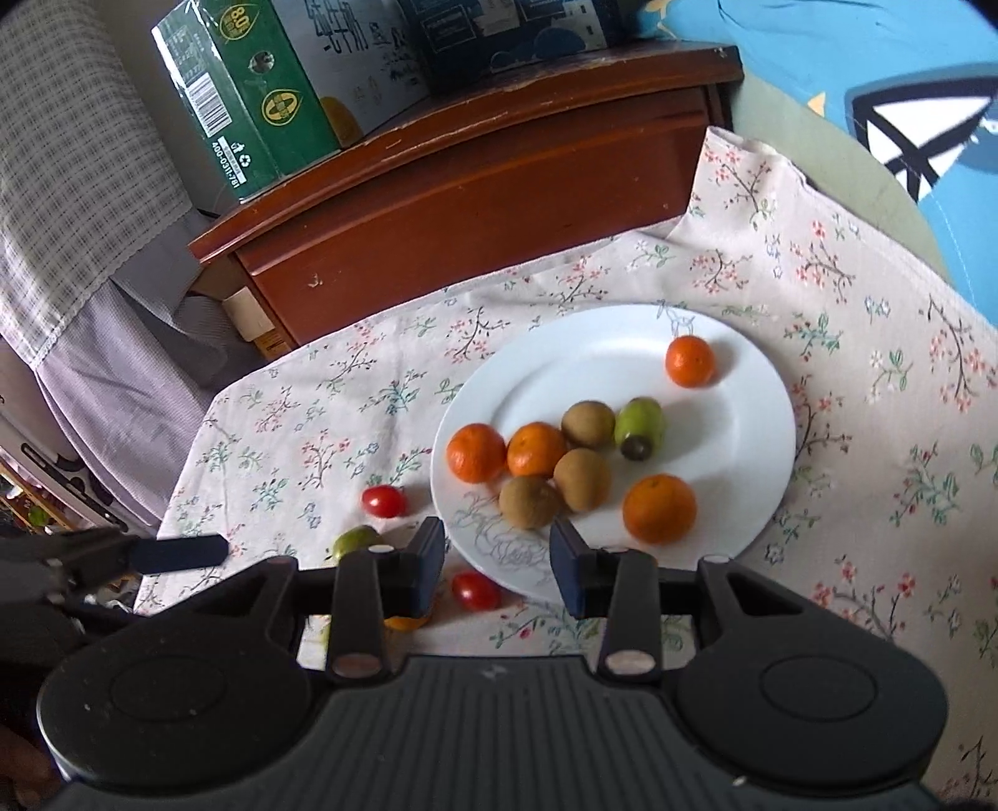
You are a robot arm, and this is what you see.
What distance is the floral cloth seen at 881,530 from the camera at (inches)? 6.2 inches.
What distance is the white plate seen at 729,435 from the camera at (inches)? 8.8 inches.
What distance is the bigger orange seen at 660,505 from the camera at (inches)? 7.4 inches.
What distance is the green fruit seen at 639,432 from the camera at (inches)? 8.7 inches.
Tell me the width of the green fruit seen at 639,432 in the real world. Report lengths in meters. 0.026 meters.
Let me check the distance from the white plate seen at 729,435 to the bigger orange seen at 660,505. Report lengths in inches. 2.8 inches.
